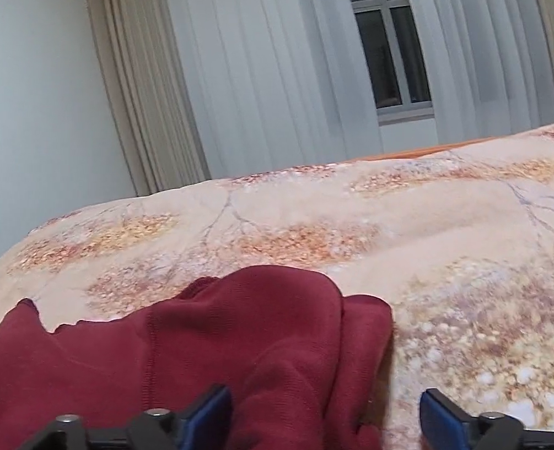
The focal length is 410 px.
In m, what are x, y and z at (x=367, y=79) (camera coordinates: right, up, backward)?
(0.540, 0.936, -2.454)

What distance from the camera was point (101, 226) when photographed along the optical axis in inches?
25.01

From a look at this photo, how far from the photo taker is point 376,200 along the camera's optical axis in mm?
460

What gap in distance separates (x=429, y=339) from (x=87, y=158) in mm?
2504

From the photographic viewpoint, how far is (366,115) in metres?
2.51

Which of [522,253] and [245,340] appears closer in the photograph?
[245,340]

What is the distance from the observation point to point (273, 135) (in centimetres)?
264.2

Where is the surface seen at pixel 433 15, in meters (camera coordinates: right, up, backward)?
(0.928, 1.379, -2.250)

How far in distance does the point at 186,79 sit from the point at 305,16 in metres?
0.87

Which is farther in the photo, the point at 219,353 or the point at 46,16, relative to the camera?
the point at 46,16

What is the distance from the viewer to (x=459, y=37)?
2260 mm

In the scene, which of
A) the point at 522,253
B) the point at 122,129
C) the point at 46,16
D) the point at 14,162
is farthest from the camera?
the point at 122,129

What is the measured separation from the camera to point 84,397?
170 mm

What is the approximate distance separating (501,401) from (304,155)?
255.0 centimetres

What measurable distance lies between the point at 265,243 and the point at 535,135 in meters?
0.54

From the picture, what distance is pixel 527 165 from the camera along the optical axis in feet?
1.55

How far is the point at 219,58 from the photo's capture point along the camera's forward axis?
2.55 meters

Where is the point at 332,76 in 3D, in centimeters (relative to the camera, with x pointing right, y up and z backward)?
(32.2, 95.2, -248.2)

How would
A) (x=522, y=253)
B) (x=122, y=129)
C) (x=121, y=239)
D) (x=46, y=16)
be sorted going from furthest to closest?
(x=122, y=129), (x=46, y=16), (x=121, y=239), (x=522, y=253)

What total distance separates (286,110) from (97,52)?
1.42m

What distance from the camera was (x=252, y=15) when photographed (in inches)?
96.06

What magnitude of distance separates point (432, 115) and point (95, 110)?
2190 millimetres
